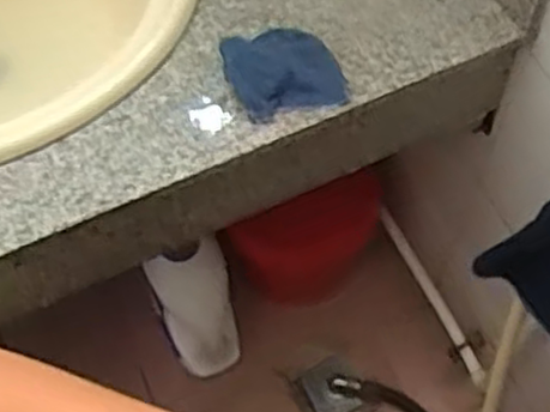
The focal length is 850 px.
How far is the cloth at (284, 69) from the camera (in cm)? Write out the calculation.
Endpoints: (229, 85), (337, 60)
Actual span ≈ 11.3 cm
Apparent span = √((337 - 229)² + (85 - 60)²) = 111 px
Depth = focal length · actual span / apparent span = 850 · 11.3 / 111 = 86.5 cm
